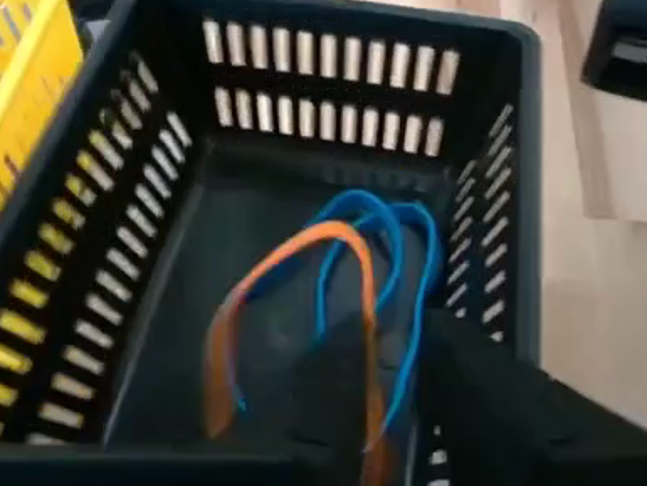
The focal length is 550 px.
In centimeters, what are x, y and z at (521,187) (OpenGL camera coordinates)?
(4.7, 1.3, -12.5)

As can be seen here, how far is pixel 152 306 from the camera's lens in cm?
17.0

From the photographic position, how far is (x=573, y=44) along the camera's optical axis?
395 millimetres

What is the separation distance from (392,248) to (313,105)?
0.176 feet

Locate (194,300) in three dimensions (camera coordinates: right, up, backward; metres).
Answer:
(-0.040, -0.018, -0.171)

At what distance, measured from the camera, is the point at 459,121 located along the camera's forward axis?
6.67 inches

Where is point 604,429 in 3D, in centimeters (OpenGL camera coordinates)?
(3.2, -2.1, -6.0)

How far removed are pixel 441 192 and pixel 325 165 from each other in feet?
0.134

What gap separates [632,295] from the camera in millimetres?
298

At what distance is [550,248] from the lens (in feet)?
1.037

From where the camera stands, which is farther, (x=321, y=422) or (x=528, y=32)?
(x=528, y=32)

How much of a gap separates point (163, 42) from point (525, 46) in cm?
10.6

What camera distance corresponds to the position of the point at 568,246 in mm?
316

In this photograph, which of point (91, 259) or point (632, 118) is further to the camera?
point (632, 118)

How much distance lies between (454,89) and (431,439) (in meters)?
0.100

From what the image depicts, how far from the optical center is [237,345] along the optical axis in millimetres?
161

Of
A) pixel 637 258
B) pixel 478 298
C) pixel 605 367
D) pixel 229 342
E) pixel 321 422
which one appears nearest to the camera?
pixel 321 422

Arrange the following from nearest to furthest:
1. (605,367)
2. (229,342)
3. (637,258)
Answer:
1. (229,342)
2. (605,367)
3. (637,258)

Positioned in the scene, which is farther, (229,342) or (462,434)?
(229,342)

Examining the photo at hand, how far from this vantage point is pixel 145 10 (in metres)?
0.158

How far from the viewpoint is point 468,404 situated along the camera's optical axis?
0.079m

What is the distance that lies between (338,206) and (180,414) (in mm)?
79

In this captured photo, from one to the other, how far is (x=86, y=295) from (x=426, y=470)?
0.099 metres
